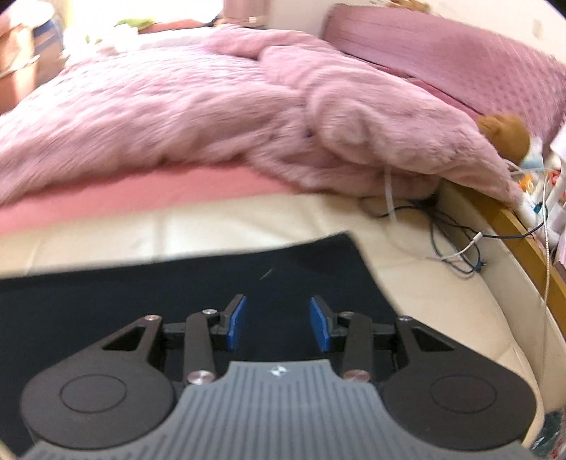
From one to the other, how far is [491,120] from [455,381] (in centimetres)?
76.4

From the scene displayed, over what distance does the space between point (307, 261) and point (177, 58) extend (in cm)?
128.8

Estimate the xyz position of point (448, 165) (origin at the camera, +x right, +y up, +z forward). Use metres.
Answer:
(0.215, 0.092, 0.281)

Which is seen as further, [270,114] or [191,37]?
[191,37]

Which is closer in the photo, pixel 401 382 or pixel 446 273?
pixel 401 382

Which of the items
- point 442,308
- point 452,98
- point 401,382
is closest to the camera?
point 401,382

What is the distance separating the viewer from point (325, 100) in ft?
0.948

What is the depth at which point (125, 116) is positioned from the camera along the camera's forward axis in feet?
1.068

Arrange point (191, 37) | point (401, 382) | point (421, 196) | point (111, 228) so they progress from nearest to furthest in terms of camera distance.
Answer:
point (401, 382), point (111, 228), point (421, 196), point (191, 37)

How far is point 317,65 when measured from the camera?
0.350 meters

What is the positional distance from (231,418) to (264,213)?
298 mm

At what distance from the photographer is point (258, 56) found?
100.4 centimetres

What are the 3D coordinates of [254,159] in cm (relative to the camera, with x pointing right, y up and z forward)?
(-4.0, 11.8, 38.5)

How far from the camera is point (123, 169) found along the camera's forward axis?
34.8 cm

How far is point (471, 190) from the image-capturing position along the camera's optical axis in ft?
1.102

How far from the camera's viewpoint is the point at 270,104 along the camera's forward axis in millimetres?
355

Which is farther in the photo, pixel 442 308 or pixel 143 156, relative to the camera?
pixel 143 156

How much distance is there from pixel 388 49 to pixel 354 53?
1.072ft

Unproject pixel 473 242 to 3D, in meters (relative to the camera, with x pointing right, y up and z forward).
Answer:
(0.270, -0.008, 0.300)

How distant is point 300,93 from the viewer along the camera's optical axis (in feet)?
1.158

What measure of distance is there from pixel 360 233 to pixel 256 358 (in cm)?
20.6

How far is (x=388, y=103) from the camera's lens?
28.7 cm

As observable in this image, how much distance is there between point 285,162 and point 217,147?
105mm
